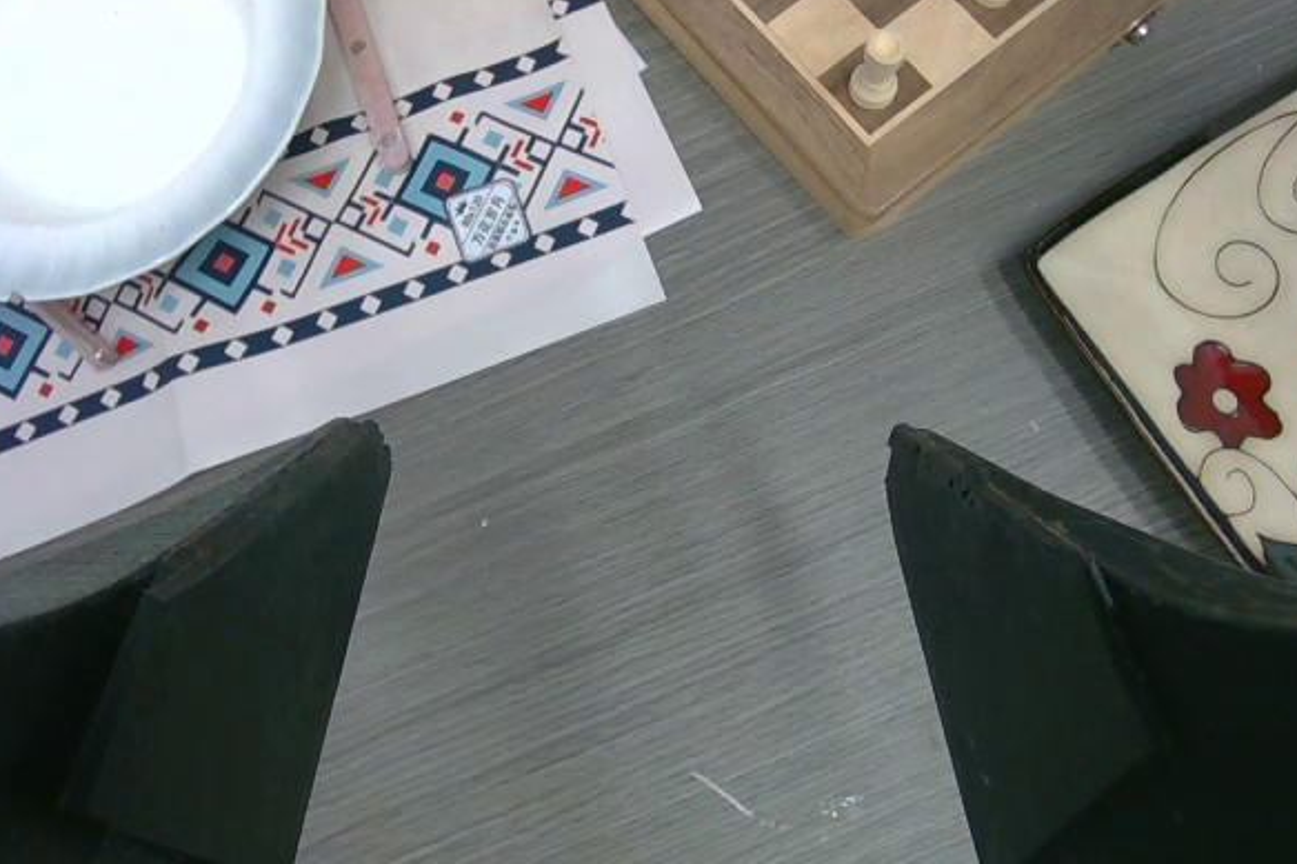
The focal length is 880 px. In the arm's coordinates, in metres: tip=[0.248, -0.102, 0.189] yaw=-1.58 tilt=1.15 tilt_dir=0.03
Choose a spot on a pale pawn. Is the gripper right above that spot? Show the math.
Pale pawn: at (876, 76)
Where the gripper would land: (682, 511)
Error right in the image ≈ 0.073 m
Error up in the image ≈ 0.146 m
Image right, in the arm's axes = (cos(yaw), sin(yaw)) = (cos(-1.58), sin(-1.58)) = (-0.009, -1.000)
Image up, in the arm's axes = (-sin(yaw), cos(yaw)) = (1.000, -0.009)
Move = error right × image right + error up × image up = 0.073 × (-0.009, -1.000) + 0.146 × (1.000, -0.009) = (0.145, -0.074) m
Goal = tip + move = (0.248, -0.102) + (0.145, -0.074) = (0.393, -0.176) m
Distance to move = √(0.145² + (-0.074)²) = 0.163 m
Lined up (within 0.02 m)? 0.163 ≥ 0.02, so no
